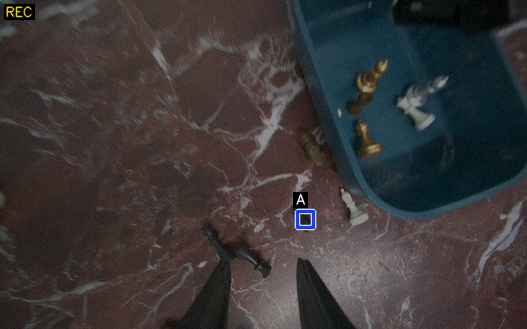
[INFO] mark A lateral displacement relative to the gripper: 5 cm to the right
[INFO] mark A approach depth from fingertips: 10 cm
